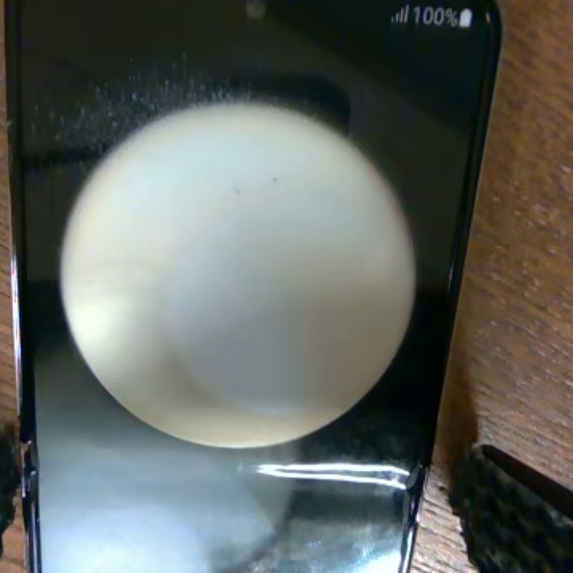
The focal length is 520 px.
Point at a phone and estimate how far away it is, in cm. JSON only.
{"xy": [144, 500], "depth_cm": 9.2}
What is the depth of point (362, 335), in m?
0.083
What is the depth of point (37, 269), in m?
0.083
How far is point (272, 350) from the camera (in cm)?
8.3
